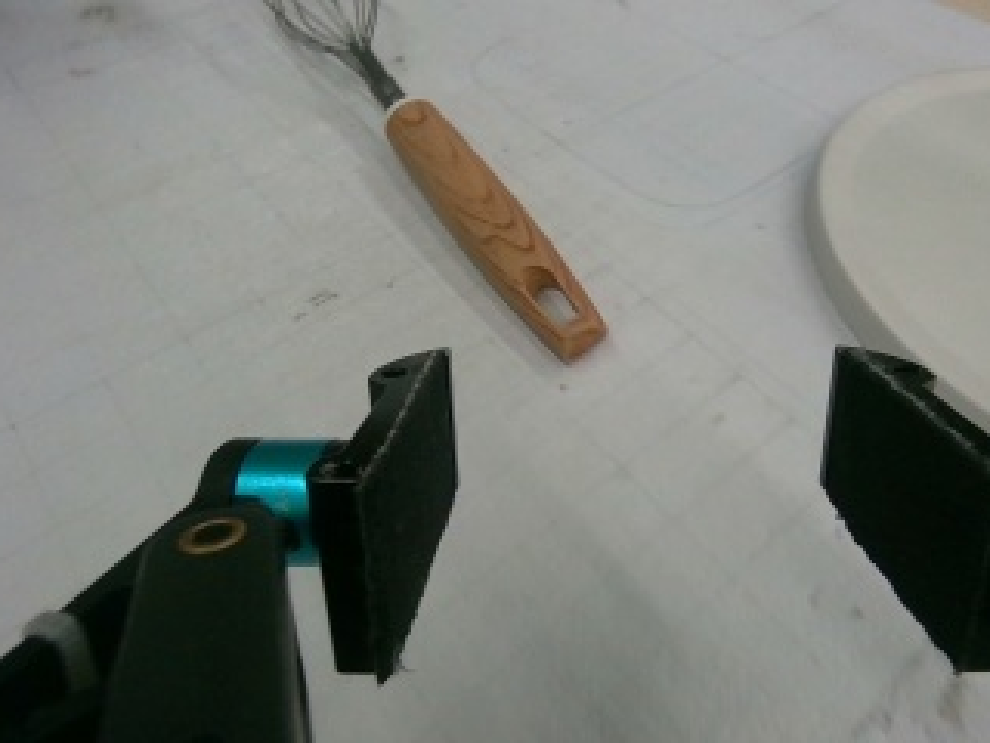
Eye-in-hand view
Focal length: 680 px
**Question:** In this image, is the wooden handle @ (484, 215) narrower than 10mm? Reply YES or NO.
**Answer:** NO

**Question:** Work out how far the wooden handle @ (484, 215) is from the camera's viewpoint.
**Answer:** 212mm

